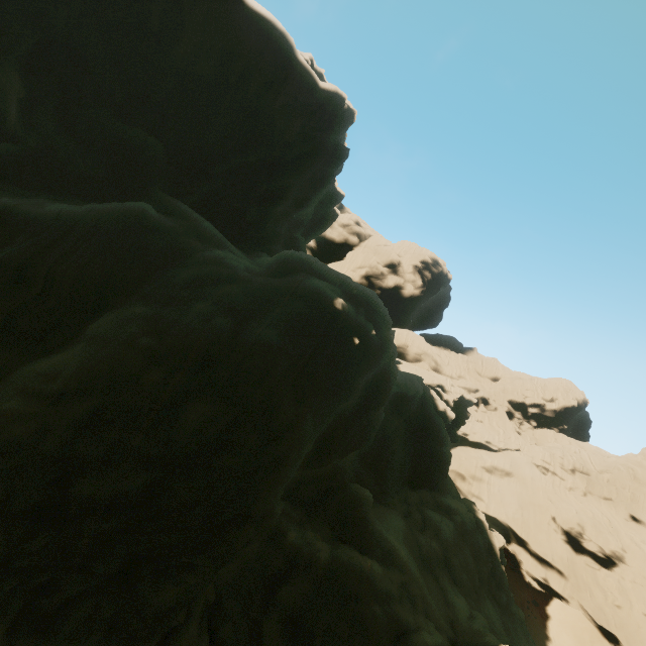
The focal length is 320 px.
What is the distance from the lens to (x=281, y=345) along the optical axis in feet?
47.0

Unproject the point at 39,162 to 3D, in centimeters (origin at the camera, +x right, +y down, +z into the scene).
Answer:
(-1823, -1037, 2080)

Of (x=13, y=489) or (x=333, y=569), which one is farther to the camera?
(x=333, y=569)

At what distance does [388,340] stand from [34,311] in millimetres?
18902

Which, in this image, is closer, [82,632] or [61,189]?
[82,632]

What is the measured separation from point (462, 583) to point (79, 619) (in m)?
21.9

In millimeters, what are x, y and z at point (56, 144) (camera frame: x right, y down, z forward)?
(-17242, -11505, 20859)

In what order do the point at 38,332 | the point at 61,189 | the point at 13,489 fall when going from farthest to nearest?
1. the point at 61,189
2. the point at 38,332
3. the point at 13,489

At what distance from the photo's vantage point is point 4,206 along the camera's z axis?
58.2 feet

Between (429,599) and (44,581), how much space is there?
1798 cm

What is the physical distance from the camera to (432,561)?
21.9 meters

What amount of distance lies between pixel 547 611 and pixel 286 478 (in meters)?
45.3

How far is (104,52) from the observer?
20.1 meters

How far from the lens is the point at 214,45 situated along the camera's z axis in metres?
24.5

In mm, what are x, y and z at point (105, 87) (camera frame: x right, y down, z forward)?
(-14332, -15529, 21281)

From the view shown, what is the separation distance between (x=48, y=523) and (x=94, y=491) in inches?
111

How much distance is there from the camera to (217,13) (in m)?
23.7

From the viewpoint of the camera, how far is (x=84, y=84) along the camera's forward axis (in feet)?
66.3

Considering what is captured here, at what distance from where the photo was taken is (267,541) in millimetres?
18703

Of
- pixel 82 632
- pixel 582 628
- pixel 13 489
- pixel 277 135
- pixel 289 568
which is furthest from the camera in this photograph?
pixel 582 628

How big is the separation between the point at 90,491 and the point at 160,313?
7539 mm

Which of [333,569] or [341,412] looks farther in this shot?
[341,412]

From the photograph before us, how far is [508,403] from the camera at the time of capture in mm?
65375
